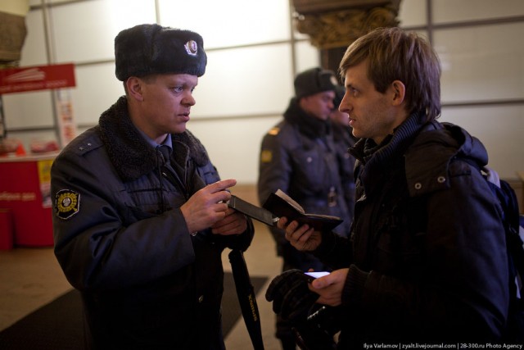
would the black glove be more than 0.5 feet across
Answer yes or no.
no
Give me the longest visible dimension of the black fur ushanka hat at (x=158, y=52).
0.9 feet
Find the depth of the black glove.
6.1 feet
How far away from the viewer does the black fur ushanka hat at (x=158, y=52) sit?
6.6 feet
